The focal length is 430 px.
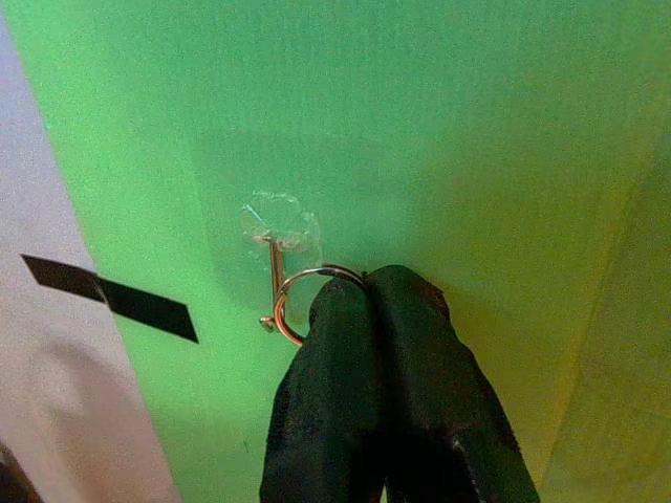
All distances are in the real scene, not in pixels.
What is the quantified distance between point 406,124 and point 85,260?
0.488 ft

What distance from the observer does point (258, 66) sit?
90 mm

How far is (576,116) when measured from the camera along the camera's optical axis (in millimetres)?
72

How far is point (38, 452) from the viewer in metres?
0.377

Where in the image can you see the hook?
(275, 287)

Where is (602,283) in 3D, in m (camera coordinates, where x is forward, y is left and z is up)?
(0.084, -0.053, -0.007)

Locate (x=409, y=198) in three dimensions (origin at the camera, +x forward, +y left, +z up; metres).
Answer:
(0.088, -0.015, 0.010)

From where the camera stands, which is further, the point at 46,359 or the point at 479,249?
the point at 46,359

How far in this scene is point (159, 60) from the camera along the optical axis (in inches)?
3.99

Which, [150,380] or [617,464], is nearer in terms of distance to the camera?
[617,464]

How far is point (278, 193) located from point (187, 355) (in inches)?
3.49

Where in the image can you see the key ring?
(305, 281)

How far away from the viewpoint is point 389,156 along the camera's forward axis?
0.282ft

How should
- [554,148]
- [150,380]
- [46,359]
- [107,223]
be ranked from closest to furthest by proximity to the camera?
[554,148], [107,223], [150,380], [46,359]

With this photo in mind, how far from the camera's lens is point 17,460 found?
448 mm

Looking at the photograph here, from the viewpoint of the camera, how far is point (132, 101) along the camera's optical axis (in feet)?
0.367

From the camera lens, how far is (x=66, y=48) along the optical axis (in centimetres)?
11.6

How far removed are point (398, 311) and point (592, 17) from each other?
5.8 cm

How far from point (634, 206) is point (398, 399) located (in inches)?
2.13
